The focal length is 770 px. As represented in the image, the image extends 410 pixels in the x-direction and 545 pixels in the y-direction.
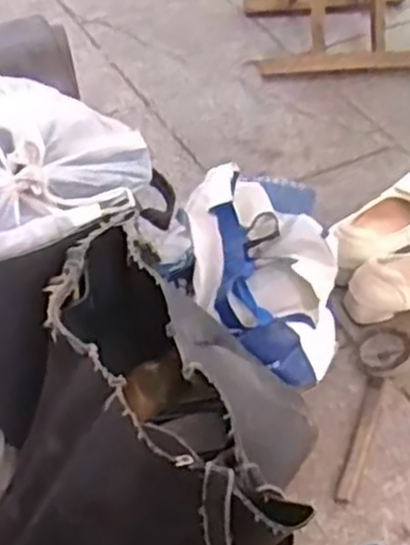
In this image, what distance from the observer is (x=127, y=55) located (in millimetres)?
1300

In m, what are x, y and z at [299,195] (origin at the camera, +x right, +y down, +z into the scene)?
(0.113, -0.091, 0.940)

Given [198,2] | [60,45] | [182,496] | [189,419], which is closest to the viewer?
[182,496]

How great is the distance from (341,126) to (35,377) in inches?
25.49

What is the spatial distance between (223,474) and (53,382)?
0.545ft

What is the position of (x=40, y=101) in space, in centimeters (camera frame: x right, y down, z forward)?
(-15.9, -16.3, 75.4)

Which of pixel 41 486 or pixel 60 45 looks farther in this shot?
pixel 60 45

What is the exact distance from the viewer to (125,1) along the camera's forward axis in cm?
140.9

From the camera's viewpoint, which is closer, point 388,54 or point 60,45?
point 60,45

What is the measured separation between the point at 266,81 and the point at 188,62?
5.43 inches

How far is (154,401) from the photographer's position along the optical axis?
73.2 centimetres

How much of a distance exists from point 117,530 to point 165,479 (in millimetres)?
74

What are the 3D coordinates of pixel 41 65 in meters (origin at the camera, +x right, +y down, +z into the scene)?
(-0.218, -0.273, 1.046)

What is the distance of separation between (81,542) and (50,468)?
0.222 ft

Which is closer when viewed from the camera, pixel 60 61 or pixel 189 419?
pixel 189 419

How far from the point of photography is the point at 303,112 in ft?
3.892

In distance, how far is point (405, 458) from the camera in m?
0.805

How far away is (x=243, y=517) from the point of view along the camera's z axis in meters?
0.561

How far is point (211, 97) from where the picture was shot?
4.012 ft

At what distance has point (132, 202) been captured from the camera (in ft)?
2.439

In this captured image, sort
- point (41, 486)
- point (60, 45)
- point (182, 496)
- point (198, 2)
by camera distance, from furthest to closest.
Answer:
point (198, 2) > point (60, 45) > point (41, 486) > point (182, 496)

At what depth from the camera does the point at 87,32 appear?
1.331 meters

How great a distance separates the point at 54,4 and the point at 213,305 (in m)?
0.825
